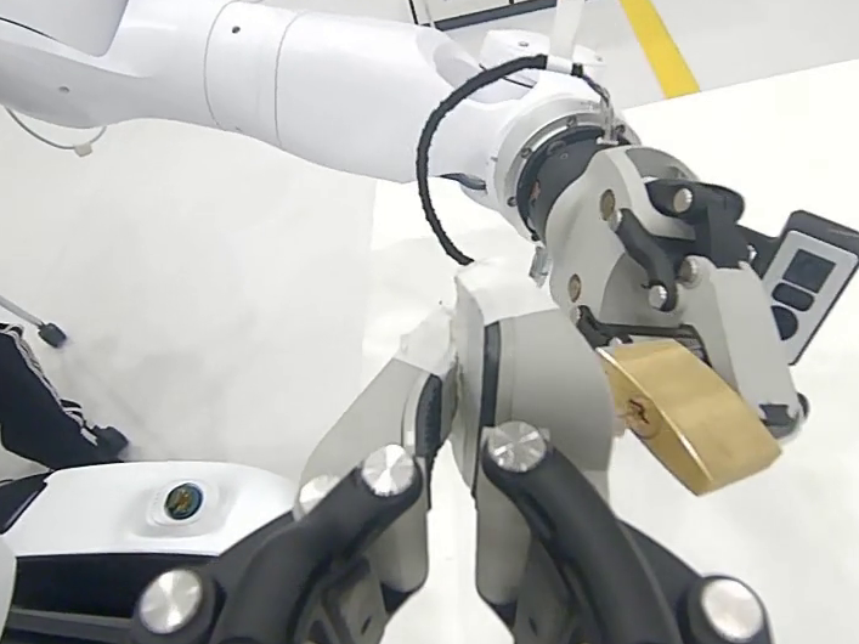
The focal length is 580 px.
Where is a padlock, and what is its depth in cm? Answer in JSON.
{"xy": [699, 428], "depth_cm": 15.3}
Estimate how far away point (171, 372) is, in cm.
163.0
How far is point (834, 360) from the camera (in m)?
0.362
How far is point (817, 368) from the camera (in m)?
0.361
